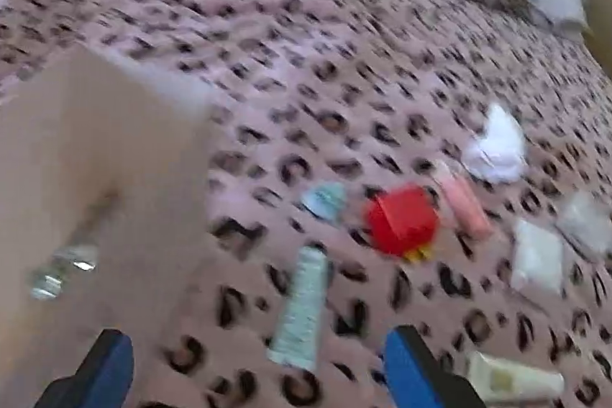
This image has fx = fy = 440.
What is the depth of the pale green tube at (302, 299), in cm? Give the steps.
Physical size ≈ 10.8 cm
Edge pixels: (291, 367), (312, 247)
Size in the image = √((312 - 291)² + (367 - 247)²) = 122 px
Distance from the camera = focal length · physical size / size in the image = 440 · 10.8 / 122 = 39.0 cm
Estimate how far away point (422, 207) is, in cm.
40.2
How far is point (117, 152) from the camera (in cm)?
23.9
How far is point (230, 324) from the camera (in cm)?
36.4
